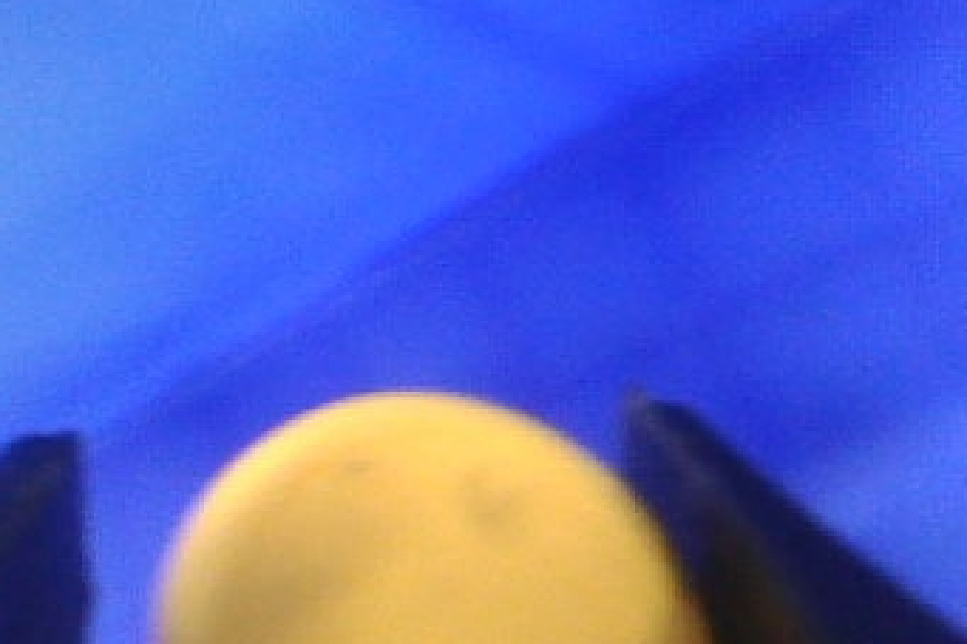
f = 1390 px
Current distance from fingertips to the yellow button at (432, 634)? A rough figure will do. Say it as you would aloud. one centimetre
